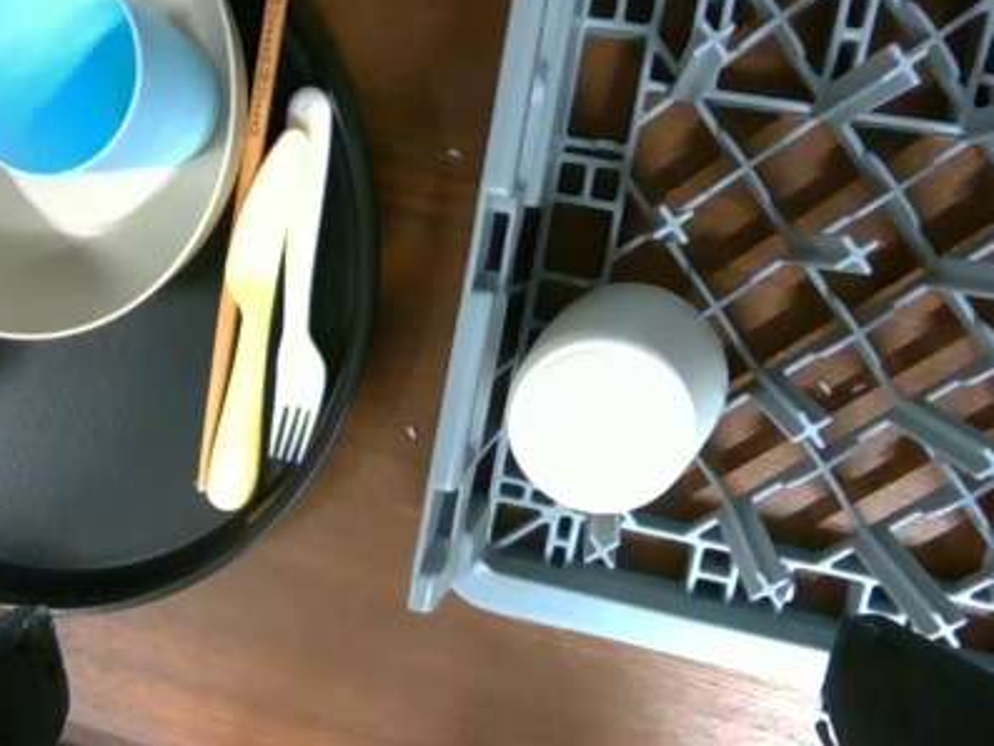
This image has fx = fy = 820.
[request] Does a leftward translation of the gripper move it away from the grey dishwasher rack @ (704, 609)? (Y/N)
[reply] Y
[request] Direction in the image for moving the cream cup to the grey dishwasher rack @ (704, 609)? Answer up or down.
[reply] down
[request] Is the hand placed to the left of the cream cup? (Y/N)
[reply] Y
